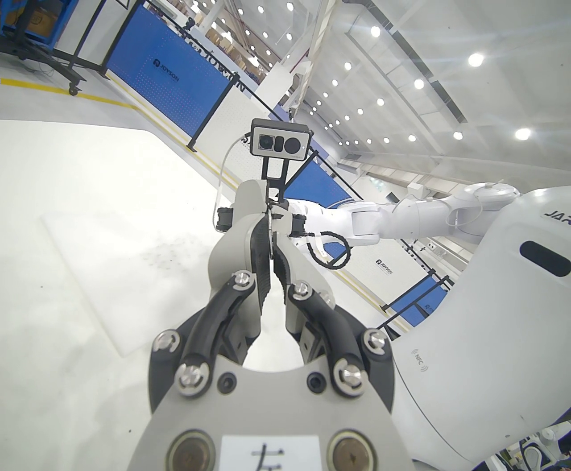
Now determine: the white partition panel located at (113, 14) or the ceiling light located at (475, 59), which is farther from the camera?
The farther one is the ceiling light.
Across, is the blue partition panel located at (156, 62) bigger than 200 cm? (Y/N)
N
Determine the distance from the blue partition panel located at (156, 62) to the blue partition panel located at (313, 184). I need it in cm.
About 275.6 cm.
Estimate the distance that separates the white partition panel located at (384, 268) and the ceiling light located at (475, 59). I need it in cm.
I'd say 354.2 cm.
